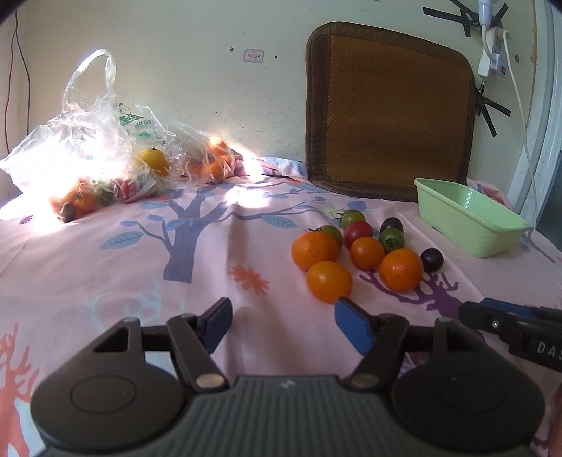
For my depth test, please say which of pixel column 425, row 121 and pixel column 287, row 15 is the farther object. pixel column 425, row 121
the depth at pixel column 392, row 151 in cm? 44.4
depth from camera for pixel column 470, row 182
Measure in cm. 49.0
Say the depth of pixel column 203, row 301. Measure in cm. 17.0
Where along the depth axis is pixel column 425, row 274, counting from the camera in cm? 22.5
